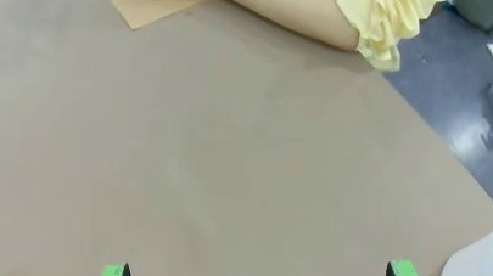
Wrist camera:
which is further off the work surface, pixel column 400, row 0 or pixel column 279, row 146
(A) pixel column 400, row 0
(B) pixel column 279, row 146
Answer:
A
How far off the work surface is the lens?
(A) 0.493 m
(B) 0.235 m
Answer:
A
